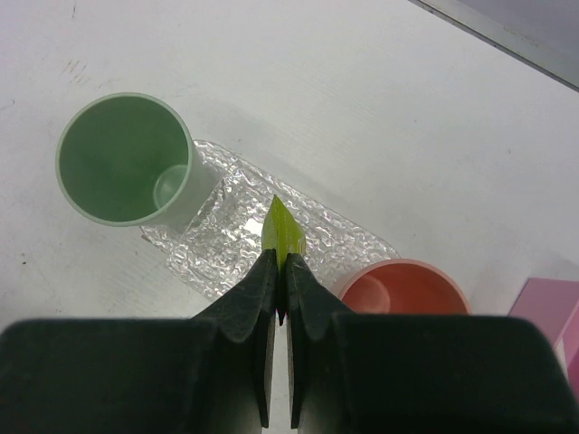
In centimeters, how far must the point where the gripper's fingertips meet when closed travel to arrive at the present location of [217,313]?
6.8

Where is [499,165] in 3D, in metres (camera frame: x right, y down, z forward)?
(0.213, -0.050, 0.354)

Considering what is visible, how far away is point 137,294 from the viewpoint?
0.34 meters

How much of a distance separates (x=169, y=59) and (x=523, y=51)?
1.236ft

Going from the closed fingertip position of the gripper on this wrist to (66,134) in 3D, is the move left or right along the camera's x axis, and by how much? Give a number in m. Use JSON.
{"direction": "left", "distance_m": 0.138}

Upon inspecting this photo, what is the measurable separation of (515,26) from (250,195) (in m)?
0.33

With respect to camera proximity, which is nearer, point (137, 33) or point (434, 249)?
point (434, 249)

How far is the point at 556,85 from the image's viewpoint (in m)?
0.36

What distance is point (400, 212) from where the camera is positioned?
0.35 meters

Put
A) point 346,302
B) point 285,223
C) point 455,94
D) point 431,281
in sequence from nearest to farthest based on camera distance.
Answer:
point 285,223 < point 431,281 < point 346,302 < point 455,94

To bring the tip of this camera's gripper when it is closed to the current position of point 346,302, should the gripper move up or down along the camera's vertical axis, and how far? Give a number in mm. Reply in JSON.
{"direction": "down", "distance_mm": 64}

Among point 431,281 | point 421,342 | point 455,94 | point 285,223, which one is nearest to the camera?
point 421,342

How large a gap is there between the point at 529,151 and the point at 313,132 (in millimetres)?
219

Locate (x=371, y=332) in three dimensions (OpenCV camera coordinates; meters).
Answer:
(0.008, 0.011, 0.033)

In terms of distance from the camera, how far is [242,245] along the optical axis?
0.35m

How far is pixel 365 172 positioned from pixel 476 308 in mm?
170

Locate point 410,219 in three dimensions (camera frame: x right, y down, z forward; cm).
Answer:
(12.0, 0.3, 34.9)

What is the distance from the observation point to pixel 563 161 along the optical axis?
13.93 inches

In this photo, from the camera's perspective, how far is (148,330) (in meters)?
0.03

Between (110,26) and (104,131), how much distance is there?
0.20 meters

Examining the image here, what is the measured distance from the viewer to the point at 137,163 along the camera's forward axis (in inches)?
12.06

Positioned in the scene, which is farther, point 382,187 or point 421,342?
point 382,187

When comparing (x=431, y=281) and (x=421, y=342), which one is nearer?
(x=421, y=342)

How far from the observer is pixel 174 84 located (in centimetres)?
36.5

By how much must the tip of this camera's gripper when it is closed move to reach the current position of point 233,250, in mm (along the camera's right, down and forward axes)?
(-49, 15, 196)

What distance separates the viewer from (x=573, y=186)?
1.152ft

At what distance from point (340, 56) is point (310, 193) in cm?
14.8
